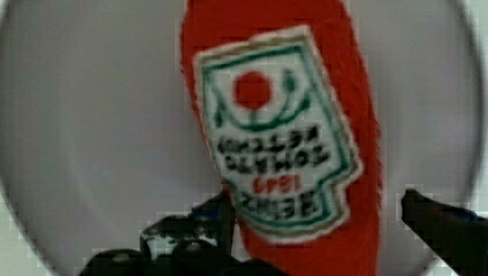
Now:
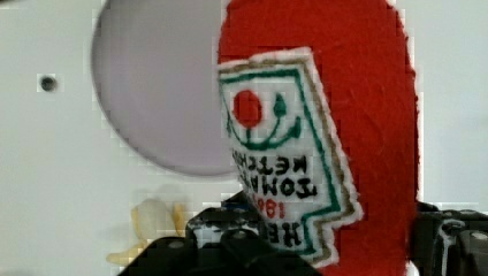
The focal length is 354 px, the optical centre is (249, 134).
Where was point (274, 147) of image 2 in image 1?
moved
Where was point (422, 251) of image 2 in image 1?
on the gripper
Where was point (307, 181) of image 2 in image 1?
moved
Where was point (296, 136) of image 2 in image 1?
moved
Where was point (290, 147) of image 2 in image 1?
moved
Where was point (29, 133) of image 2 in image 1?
out of view
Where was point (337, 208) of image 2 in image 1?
moved
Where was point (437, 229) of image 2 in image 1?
on the gripper
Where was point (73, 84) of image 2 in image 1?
out of view
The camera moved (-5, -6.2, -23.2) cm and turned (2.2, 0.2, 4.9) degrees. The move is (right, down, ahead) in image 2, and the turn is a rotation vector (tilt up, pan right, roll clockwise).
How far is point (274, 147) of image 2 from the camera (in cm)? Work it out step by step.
In image 1: it moved, so can't triangulate
Depth ~ 12.0 cm
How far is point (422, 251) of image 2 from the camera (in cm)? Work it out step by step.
In image 1: it moves with the camera, so can't triangulate
Depth ~ 13.2 cm
